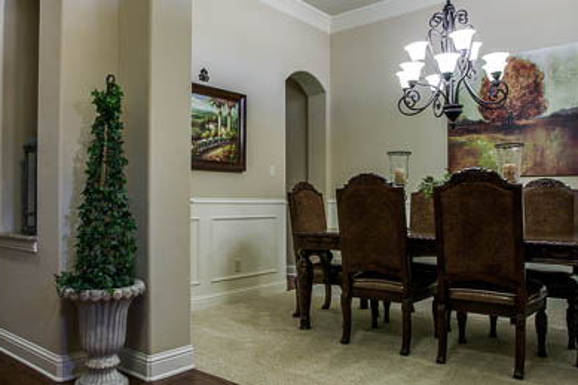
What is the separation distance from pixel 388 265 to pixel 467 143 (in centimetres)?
233

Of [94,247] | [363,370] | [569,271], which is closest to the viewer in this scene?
[94,247]

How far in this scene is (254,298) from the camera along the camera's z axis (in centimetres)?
459

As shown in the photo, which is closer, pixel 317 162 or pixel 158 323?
pixel 158 323

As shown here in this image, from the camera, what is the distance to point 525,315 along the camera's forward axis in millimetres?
2456

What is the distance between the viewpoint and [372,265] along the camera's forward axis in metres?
2.98

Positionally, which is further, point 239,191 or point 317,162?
point 317,162

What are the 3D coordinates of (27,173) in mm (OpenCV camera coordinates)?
(-1663, -122, 2852)

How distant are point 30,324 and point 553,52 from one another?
470 cm

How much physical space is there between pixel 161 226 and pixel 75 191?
0.50 metres

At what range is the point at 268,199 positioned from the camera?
4.98m

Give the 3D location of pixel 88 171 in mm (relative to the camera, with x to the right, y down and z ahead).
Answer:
(-991, -102, 2227)

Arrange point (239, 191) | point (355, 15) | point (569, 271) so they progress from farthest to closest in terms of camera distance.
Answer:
point (355, 15)
point (239, 191)
point (569, 271)

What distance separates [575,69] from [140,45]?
381 cm

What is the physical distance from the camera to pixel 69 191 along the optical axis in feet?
7.73

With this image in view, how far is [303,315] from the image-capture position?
3410mm

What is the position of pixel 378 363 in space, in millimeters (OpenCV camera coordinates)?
(512, 994, 2685)

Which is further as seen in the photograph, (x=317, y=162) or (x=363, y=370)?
(x=317, y=162)

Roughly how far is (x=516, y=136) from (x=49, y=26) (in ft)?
13.1

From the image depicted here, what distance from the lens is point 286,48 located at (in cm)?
520

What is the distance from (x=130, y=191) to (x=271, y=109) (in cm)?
283

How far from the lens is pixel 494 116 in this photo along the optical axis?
4.57 meters

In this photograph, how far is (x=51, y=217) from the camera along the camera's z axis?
2.36 m
